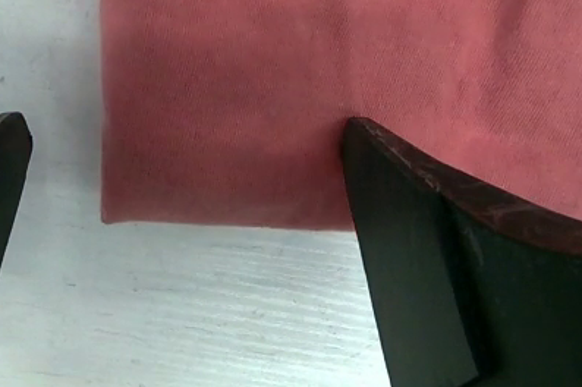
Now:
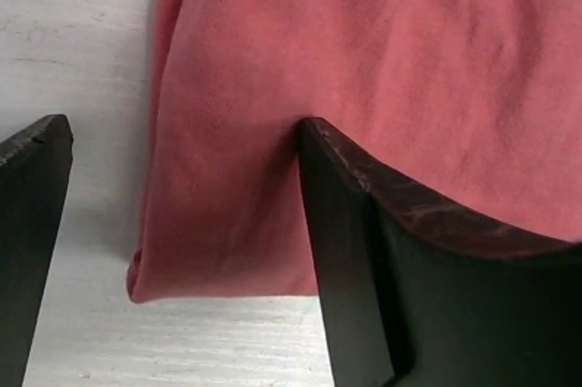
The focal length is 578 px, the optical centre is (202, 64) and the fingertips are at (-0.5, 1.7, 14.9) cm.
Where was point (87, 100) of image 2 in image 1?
[44, 25]
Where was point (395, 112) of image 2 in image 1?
[375, 37]
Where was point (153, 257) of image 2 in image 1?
[119, 190]
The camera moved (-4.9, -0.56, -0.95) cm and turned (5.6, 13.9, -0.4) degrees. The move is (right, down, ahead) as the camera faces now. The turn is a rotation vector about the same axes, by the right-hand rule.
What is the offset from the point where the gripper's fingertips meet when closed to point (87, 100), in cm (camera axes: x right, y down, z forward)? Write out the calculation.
Match in image 1: (44, 25)
Lens distortion: small
With the camera's turn undone = (44, 25) rotated by (-5.6, -13.9, 0.4) degrees = (-120, 79)
Disparity in x = -120 - 87 = -207 px
Pixels from centre = -120 - 202 = -322 px
Depth = (focal length × move right - pixels from centre × move ahead) / disparity = (578 × (-4.9) - (-322) × (-0.95)) / (-207) = (-2832.2 - 305.9) / (-207) = -3138.1 / (-207) = 15.2 cm
Right of the camera = (x - centre x) × depth / focal length = (87 - 202) × 15.2 / 578 = -3.0 cm
Down from the camera = (y - centre y) × depth / focal length = (100 - 64) × 15.2 / 578 = 0.9 cm
From the fingertips = (right, down, depth) - fingertips = (-3.0, 0.9, 15.2) - (-0.5, 1.7, 14.9) = (-2.5, -0.8, 0.3) cm
Between the fingers? maybe
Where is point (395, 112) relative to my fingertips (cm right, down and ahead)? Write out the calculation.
Match in image 1: (375, 37)
Lens distortion: small
With the camera's turn undone = (375, 37) rotated by (-5.6, -13.9, 0.4) degrees = (230, 94)
Disparity in x = 230 - 395 = -165 px
Pixels from centre = 230 - 202 = 28 px
Depth = (focal length × move right - pixels from centre × move ahead) / disparity = (578 × (-4.9) - 28 × (-0.95)) / (-165) = (-2832.2 - (-26.6)) / (-165) = -2805.6 / (-165) = 17.0 cm
Right of the camera = (x - centre x) × depth / focal length = (395 - 202) × 17.0 / 578 = 5.7 cm
Down from the camera = (y - centre y) × depth / focal length = (112 - 64) × 17.0 / 578 = 1.4 cm
From the fingertips = (right, down, depth) - fingertips = (5.7, 1.4, 17.0) - (-0.5, 1.7, 14.9) = (6.2, -0.3, 2.1) cm
Between the fingers? no
